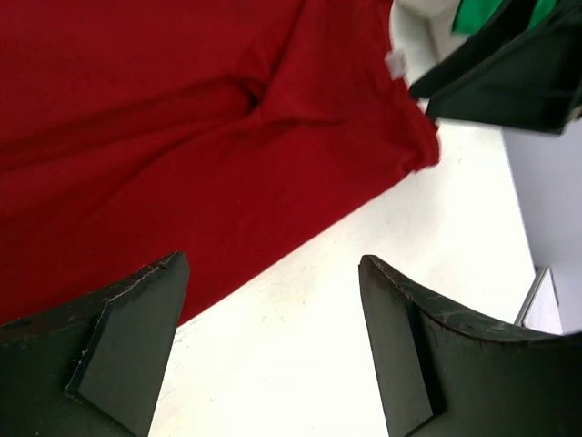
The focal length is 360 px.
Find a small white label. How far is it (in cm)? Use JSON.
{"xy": [395, 59], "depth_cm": 39.6}
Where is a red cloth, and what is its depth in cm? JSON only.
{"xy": [211, 129], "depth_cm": 23.7}
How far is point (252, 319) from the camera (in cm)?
25.6
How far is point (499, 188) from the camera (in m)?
0.596
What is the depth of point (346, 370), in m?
0.315
